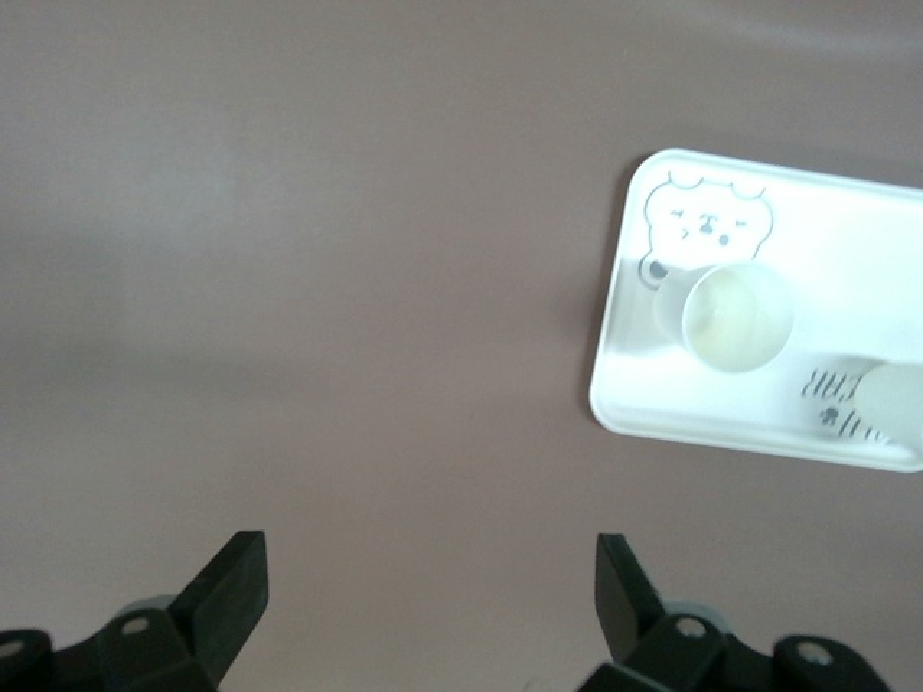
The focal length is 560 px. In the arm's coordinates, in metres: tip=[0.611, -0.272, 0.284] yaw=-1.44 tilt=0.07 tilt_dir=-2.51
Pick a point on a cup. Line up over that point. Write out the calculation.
Cup: pixel (729, 313)
Spot straight below the gripper: (442, 378)
Offset right in the picture: about 0.227 m
Offset up in the picture: about 0.049 m
Picture right, in the arm's axes = (cos(yaw), sin(yaw)) = (cos(-1.44), sin(-1.44)) = (0.130, -0.991)
Picture up, in the arm's axes = (-sin(yaw), cos(yaw)) = (0.991, 0.130)
Move = offset right * picture right + offset up * picture up = 0.227 * (0.130, -0.991) + 0.049 * (0.991, 0.130) = (0.078, -0.219) m
New position = tip + move = (0.611, -0.272) + (0.078, -0.219) = (0.689, -0.491) m
Distance to move = sqrt(0.078^2 + (-0.219)^2) = 0.232 m
Lined up before moving (within 0.02 m)? 0.232 >= 0.02, so no
